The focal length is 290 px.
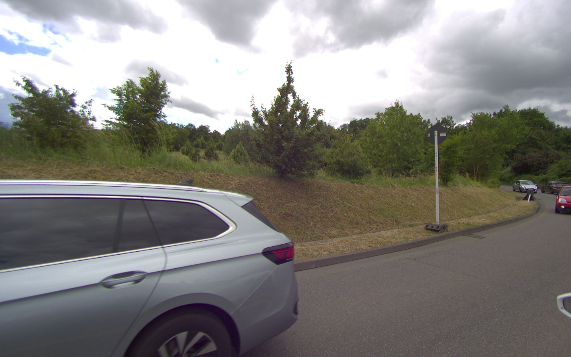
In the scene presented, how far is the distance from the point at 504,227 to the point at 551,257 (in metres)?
4.20

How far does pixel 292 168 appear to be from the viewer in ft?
30.0

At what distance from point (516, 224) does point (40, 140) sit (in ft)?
49.4

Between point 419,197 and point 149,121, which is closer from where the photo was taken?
point 149,121

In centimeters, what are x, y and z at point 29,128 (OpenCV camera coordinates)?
(-593, -116, 673)

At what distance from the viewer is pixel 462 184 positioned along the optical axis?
1802 cm

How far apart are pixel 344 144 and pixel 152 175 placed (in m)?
8.85

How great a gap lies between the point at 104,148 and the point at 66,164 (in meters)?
0.96

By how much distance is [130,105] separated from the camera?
31.0 ft

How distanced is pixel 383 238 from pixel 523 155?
2394 inches

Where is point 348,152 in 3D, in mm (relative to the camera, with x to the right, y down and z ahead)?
(2664, -1196, 12898)

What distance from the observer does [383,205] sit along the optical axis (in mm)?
10510

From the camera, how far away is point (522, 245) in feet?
23.8

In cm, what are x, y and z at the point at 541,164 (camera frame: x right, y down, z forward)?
(4311, -260, 4977)

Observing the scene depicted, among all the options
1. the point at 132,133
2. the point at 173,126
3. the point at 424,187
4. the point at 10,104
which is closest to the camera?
the point at 10,104

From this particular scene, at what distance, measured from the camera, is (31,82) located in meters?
7.02

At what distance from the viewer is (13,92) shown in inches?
280

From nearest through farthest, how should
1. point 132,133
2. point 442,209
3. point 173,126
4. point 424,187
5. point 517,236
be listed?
1. point 517,236
2. point 132,133
3. point 173,126
4. point 442,209
5. point 424,187

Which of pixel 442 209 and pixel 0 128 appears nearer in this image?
pixel 0 128

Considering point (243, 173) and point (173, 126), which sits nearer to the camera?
point (243, 173)

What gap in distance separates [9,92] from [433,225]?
38.2 ft

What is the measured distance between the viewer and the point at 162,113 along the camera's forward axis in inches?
443

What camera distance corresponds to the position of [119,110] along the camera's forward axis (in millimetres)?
9908
